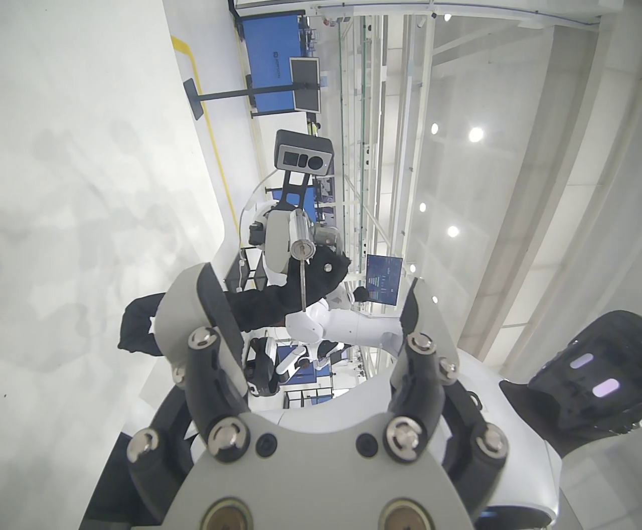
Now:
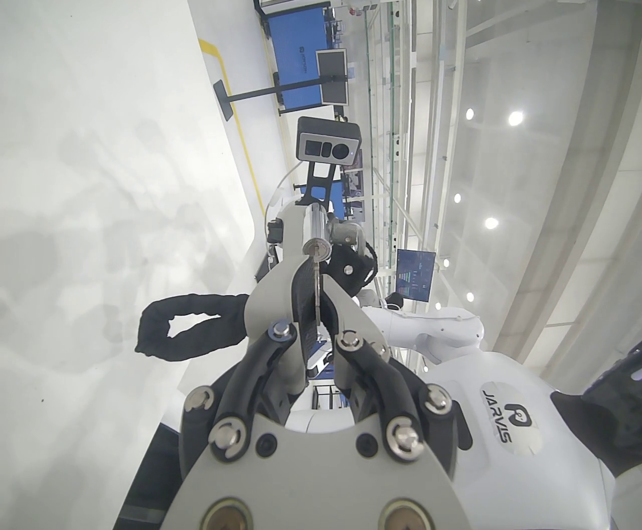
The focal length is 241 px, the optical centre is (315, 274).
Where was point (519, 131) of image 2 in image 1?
[479, 146]
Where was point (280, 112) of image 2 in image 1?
[252, 115]
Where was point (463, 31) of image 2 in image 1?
[430, 50]
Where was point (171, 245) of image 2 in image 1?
[142, 245]
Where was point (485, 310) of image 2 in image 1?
[448, 313]
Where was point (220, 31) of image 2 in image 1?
[194, 30]
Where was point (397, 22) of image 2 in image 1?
[369, 35]
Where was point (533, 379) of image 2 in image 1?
[486, 370]
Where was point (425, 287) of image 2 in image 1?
[393, 291]
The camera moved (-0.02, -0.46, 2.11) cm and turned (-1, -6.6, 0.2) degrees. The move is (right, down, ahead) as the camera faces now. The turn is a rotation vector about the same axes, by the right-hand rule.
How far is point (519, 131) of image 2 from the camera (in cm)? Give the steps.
Same point in image 1: (479, 146)
Lens distortion: too large to triangulate
Estimated depth: about 304.3 cm
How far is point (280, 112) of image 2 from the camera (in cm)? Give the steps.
Same point in image 1: (252, 115)
Lens distortion: small
With the camera's turn undone = (252, 115) rotated by (1, 6.6, -0.2) degrees = (280, 113)
Disparity in y = 113 - 112 = 1 px, too small to triangulate
Estimated depth: about 380.0 cm
